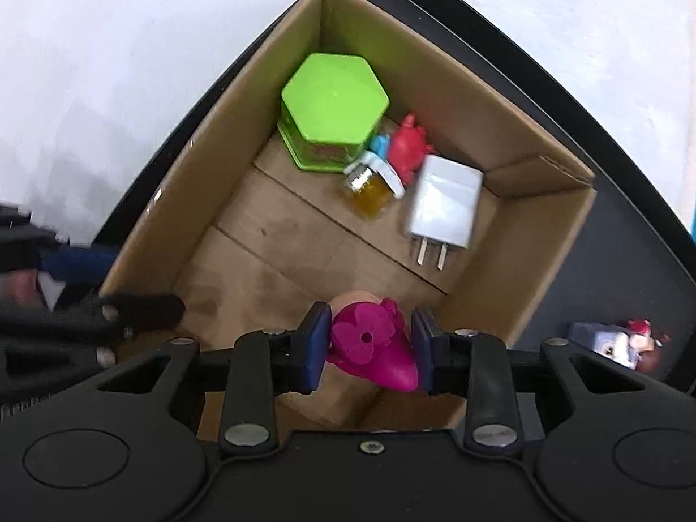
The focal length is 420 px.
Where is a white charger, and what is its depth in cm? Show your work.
Location: (443, 210)
Edge pixels: (411, 206), (473, 221)
Apparent span = √((473 − 411)² + (221 − 206)²) = 64 px
Physical span ≈ 3.7 cm
Depth = focal length × physical span ÷ apparent span = 420 × 3.7 ÷ 64 = 24.3 cm
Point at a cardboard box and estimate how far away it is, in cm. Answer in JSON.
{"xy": [254, 238], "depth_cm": 24.5}
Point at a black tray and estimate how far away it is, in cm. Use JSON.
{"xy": [631, 264], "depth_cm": 28.3}
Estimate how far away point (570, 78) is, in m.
0.283
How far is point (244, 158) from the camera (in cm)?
22.3
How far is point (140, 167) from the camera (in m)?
0.247
